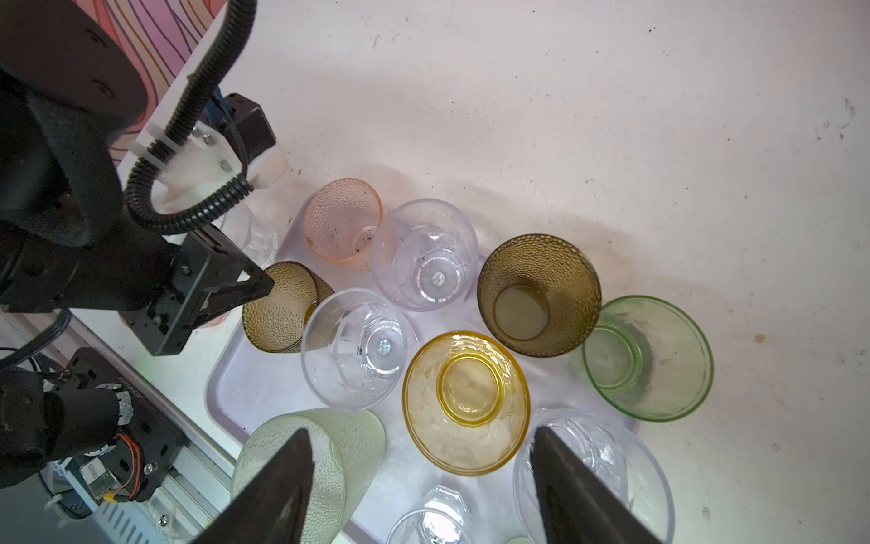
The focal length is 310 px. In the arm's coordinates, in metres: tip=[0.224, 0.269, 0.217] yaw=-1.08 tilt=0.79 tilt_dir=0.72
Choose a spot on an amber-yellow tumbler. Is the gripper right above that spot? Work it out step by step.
Amber-yellow tumbler: at (465, 400)
Going straight down, the gripper lands at: (461, 395)
Gap right in the picture ≈ 0.003 m
Gap up in the picture ≈ -0.004 m
Picture right, in the arm's axes = (cos(yaw), sin(yaw)) = (cos(-1.08), sin(-1.08)) = (0.471, -0.882)
Picture up, in the arm's axes = (-sin(yaw), cos(yaw)) = (0.882, 0.471)
Move = gap right · picture right + gap up · picture up = 0.003 · (0.471, -0.882) + (-0.004) · (0.882, 0.471) = (-0.002, -0.005) m
New position = tip + move = (0.224, 0.269) + (-0.002, -0.005) = (0.222, 0.264) m
Distance to move = √((-0.002)² + (-0.005)²) = 0.005 m
Lined up (within 0.02 m)? 0.005 < 0.02, so yes
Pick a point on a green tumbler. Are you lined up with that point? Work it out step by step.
Green tumbler: at (648, 357)
Going straight down, the gripper lands at: (461, 395)
Gap right in the picture ≈ 0.154 m
Gap up in the picture ≈ 0.029 m
Picture right, in the arm's axes = (cos(yaw), sin(yaw)) = (cos(-1.08), sin(-1.08)) = (0.471, -0.882)
Picture up, in the arm's axes = (-sin(yaw), cos(yaw)) = (0.882, 0.471)
Move = gap right · picture right + gap up · picture up = 0.154 · (0.471, -0.882) + 0.029 · (0.882, 0.471) = (0.098, -0.122) m
New position = tip + move = (0.224, 0.269) + (0.098, -0.122) = (0.322, 0.147) m
Distance to move = √(0.098² + (-0.122)²) = 0.156 m
Lined up (within 0.02 m)? 0.156 ≥ 0.02, so no
